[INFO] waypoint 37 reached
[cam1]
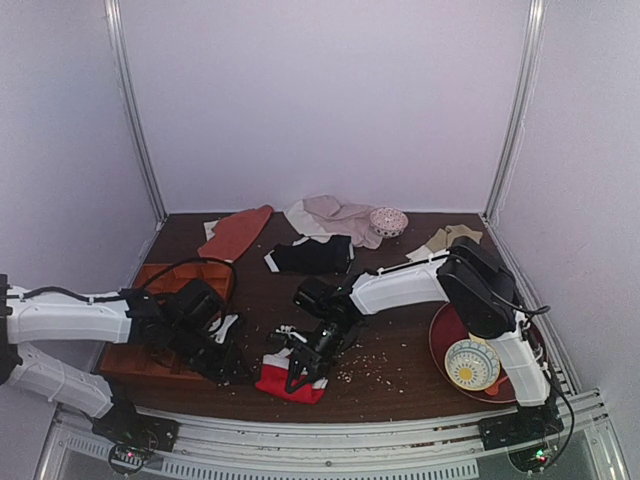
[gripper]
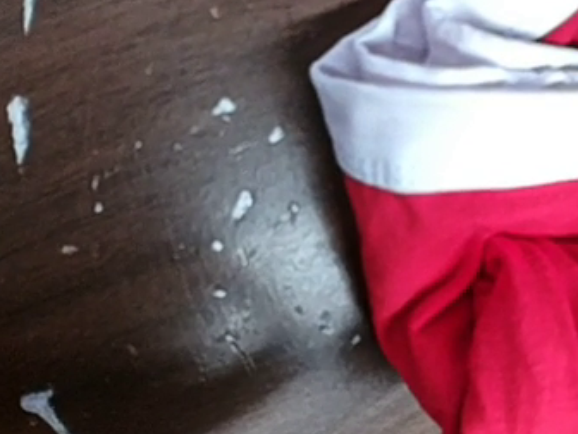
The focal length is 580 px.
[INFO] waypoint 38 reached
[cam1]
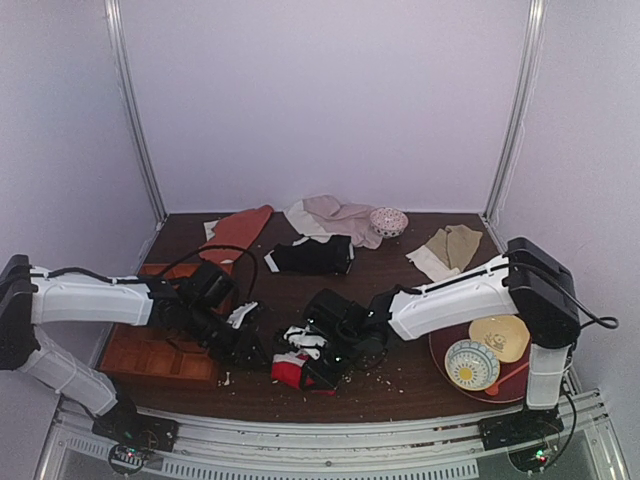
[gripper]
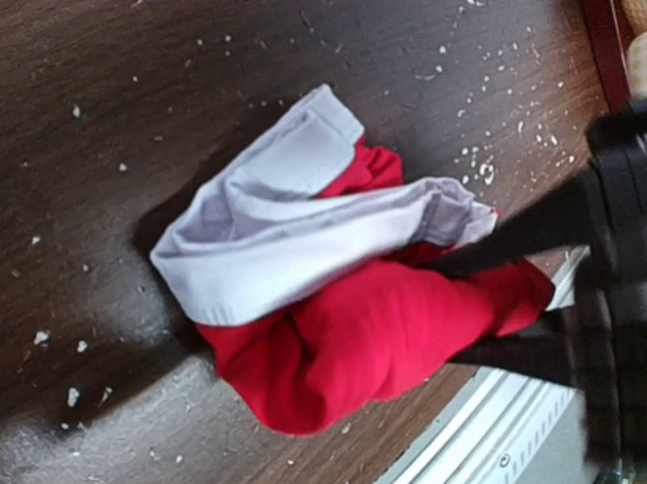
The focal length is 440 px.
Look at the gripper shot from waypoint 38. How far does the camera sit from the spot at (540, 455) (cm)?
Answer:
I'd say 30.7 centimetres.
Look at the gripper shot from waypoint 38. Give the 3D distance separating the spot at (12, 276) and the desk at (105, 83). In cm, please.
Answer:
5.6 centimetres
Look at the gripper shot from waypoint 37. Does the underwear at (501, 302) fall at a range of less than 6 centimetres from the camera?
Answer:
no
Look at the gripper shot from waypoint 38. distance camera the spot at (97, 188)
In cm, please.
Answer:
I'd say 10.8 centimetres.
